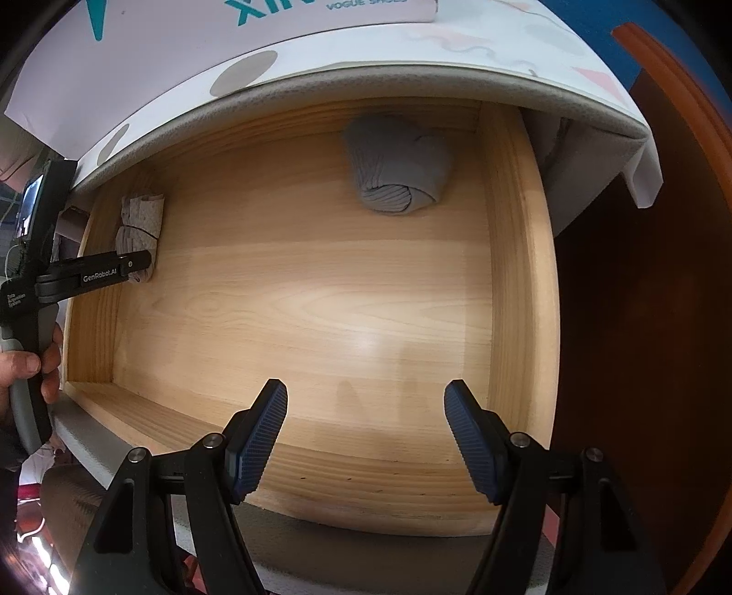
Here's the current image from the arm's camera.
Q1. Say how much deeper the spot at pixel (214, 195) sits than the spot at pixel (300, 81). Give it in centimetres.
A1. 16.3

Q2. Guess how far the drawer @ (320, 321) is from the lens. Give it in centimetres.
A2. 19.6

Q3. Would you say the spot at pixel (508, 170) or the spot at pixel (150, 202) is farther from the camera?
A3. spot at pixel (150, 202)

